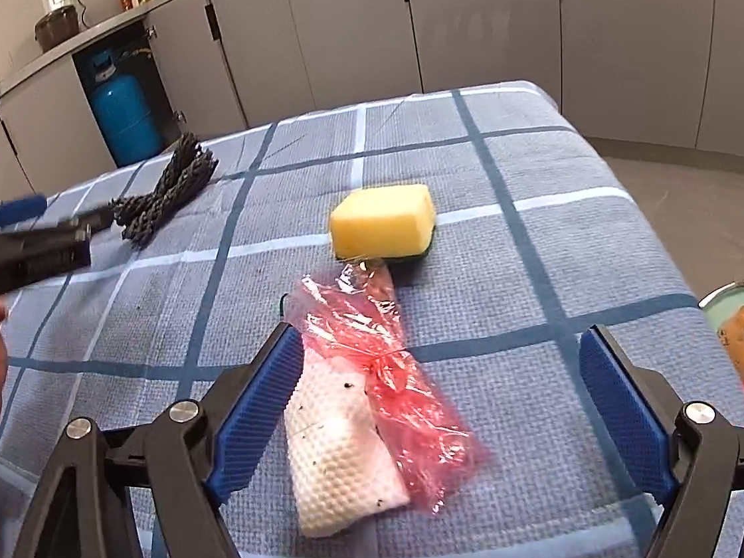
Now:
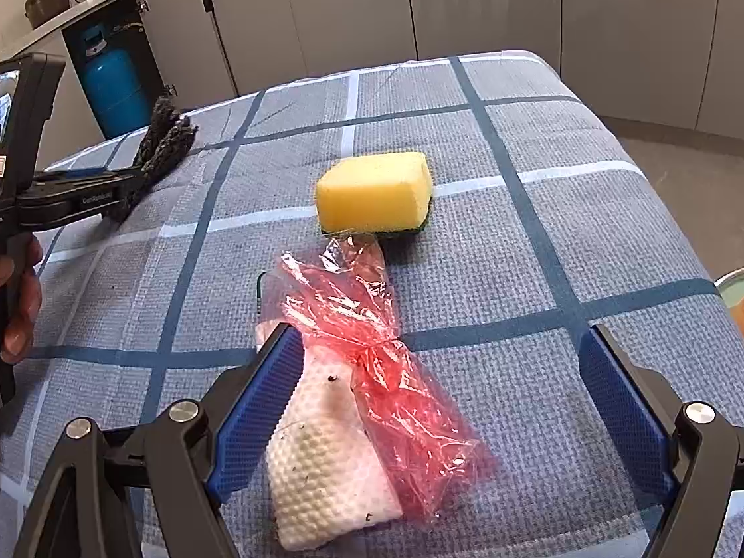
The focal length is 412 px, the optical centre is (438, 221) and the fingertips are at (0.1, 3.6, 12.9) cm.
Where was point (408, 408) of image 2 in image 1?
[413, 407]
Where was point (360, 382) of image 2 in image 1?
[372, 387]
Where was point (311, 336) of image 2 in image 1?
[329, 348]
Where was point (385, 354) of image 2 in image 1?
[394, 362]
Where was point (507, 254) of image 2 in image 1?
[503, 275]
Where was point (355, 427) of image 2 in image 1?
[368, 426]
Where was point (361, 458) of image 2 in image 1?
[372, 452]
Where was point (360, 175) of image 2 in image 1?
[369, 207]
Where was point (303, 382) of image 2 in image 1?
[322, 388]
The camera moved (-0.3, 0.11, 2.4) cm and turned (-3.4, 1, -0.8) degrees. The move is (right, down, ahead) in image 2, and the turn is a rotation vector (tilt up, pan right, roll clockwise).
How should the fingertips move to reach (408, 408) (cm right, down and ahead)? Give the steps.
In image 1: (413, 407)
Lens distortion: too large to triangulate
Depth by eye ≈ 11.6 cm
Right of the camera ≈ -0.9 cm
Down from the camera ≈ 5.7 cm
From the fingertips = (right, down, depth) − fingertips = (-0.9, 5.7, 11.6) − (0.1, 3.6, 12.9) = (-1.0, 2.1, -1.3) cm
Is that point where the fingertips would close? maybe
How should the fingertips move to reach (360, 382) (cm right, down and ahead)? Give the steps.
In image 1: (372, 387)
Lens distortion: small
Corrected for the turn = (372, 387) rotated by (3.4, -1, 0.8) degrees = (364, 359)
Parallax in y = 359 − 382 = -23 px
Pixels from centre = 359 − 221 = 138 px
Depth = (focal length × move down − pixels from centre × move ahead) / parallax = (412 × 0.11 − 138 × 2.4) / (-23) = (45.32 − 331.2) / (-23) = -285.88 / (-23) = 12.4 cm
Right of the camera ≈ -2.5 cm
Down from the camera ≈ 5.2 cm
From the fingertips = (right, down, depth) − fingertips = (-2.5, 5.2, 12.4) − (0.1, 3.6, 12.9) = (-2.6, 1.6, -0.5) cm
Is that point where the fingertips would close? maybe
